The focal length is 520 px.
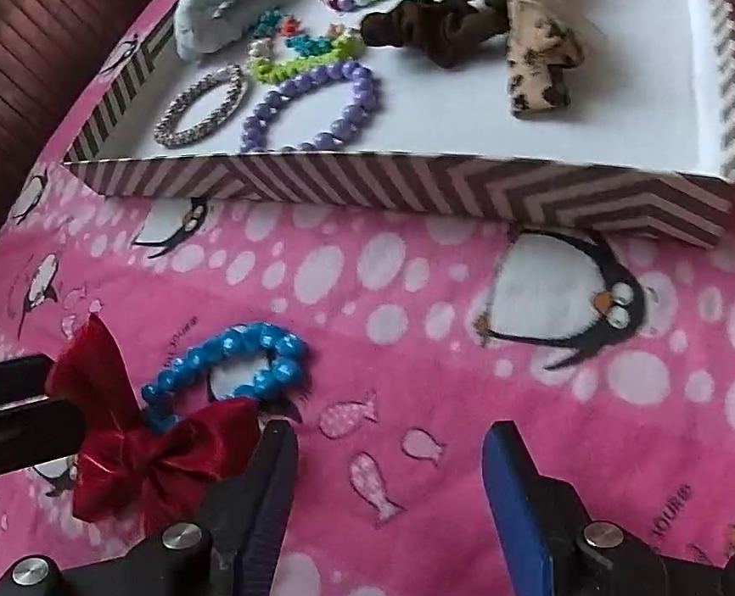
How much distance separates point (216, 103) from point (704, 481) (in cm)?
29.2

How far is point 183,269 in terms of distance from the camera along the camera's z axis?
0.752ft

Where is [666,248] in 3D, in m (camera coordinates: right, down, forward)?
(0.095, -0.016, 0.146)

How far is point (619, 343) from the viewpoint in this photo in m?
0.141

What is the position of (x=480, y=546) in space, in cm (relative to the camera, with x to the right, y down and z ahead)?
(3.1, 7.0, 13.2)

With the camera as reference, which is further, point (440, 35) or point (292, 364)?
point (440, 35)

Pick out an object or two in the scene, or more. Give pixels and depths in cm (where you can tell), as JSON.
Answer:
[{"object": "blue bead bracelet", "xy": [228, 370]}, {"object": "striped tray", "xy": [401, 198], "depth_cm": 18.0}]

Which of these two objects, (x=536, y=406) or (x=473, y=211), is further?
(x=473, y=211)

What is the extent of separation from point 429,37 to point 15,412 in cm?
21.1

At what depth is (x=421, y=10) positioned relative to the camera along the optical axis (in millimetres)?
201

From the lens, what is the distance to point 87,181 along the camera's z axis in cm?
27.3

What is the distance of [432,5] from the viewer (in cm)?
20.7

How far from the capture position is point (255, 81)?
27.3 centimetres

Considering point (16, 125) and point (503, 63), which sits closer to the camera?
point (503, 63)

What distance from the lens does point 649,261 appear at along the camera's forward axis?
0.147 m

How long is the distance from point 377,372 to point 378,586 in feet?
0.224

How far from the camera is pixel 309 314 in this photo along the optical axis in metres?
0.190

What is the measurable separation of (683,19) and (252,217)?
21.6 centimetres
